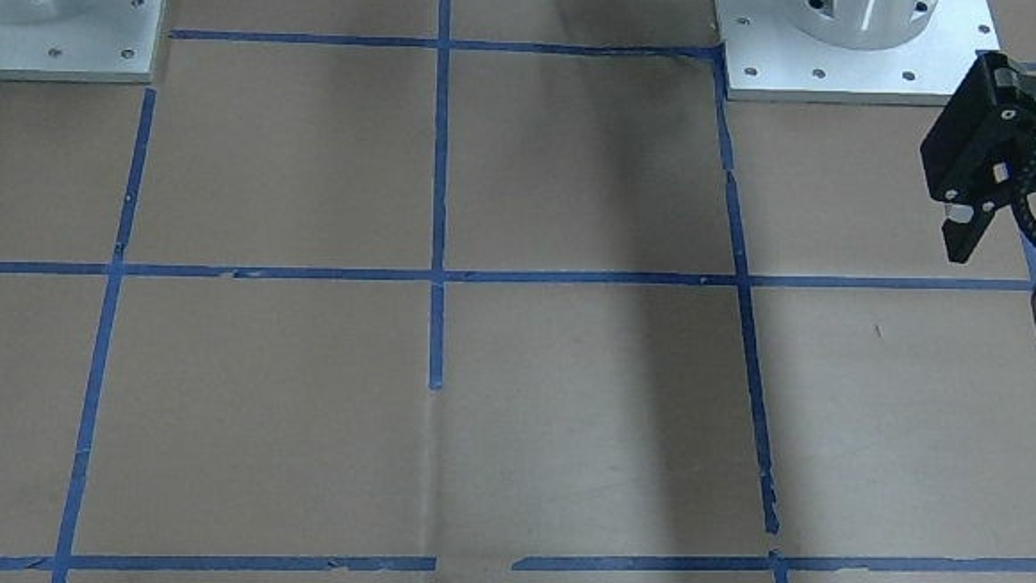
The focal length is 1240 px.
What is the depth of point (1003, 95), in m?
0.463
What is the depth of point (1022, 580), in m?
0.866
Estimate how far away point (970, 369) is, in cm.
95.1
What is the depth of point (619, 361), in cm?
94.0
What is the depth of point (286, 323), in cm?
94.2
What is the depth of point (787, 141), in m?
1.051
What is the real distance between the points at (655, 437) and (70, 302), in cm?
45.4
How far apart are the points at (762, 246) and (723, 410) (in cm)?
15.3
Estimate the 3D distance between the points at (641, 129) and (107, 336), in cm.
46.5
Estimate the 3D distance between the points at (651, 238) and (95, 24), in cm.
51.5
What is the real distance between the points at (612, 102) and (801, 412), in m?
0.325
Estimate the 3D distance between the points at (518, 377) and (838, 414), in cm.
24.2
